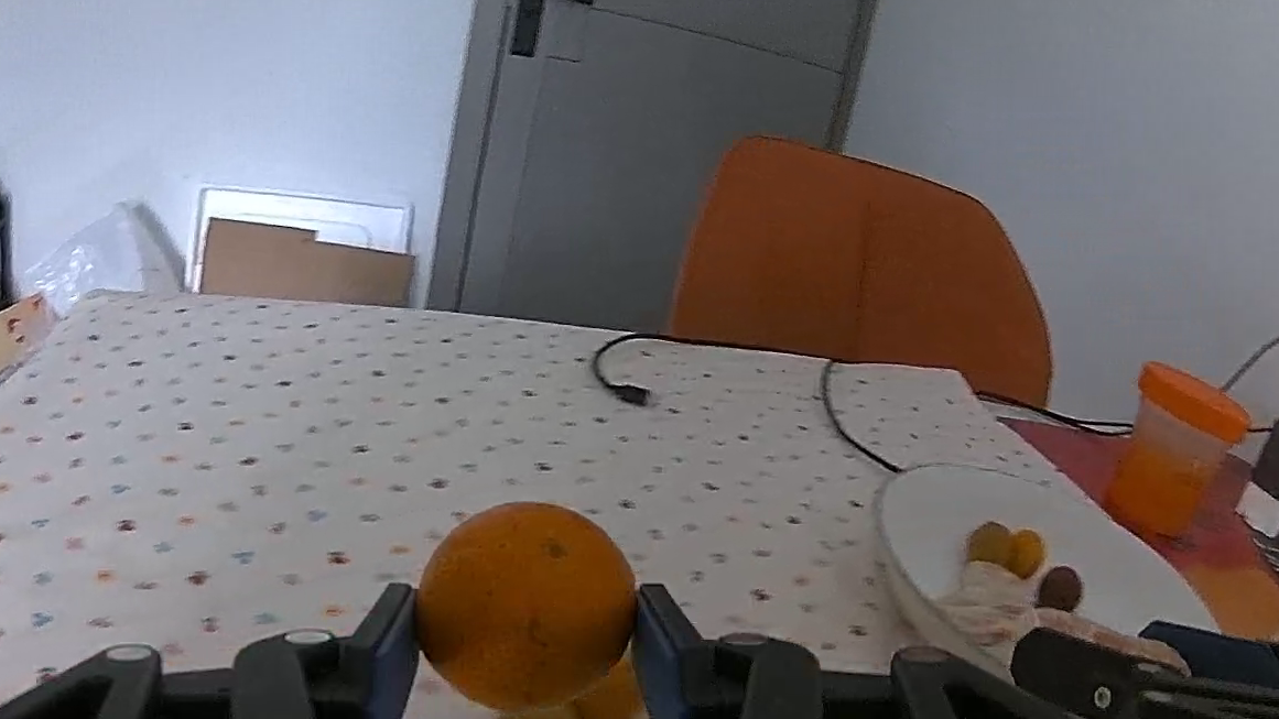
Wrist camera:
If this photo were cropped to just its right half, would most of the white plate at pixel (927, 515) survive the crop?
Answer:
yes
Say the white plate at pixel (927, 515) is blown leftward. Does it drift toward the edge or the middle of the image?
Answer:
the middle
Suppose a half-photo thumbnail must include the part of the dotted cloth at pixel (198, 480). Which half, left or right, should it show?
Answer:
left
